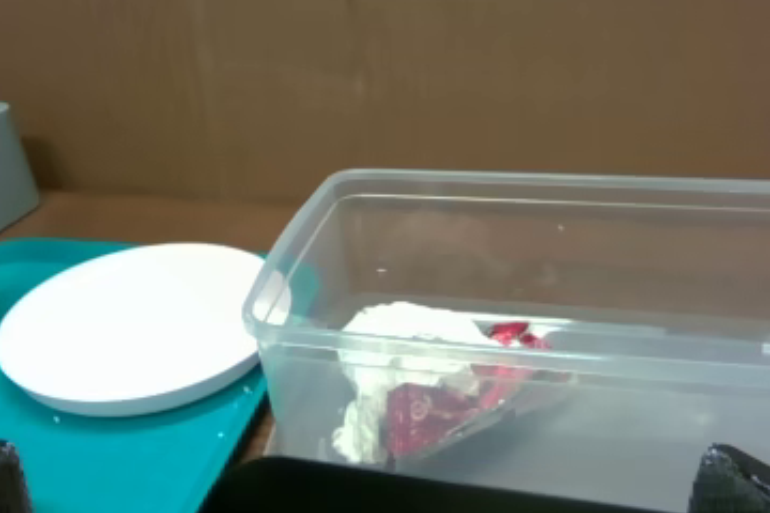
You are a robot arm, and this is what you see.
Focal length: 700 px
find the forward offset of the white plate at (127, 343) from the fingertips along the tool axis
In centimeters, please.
~30 cm
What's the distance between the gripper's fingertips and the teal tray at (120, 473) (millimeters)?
~298 mm
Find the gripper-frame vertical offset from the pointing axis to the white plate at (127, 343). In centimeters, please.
down: 18 cm
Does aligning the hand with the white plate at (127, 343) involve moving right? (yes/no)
no
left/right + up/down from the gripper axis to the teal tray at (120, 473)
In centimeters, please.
left: 12 cm; down: 19 cm
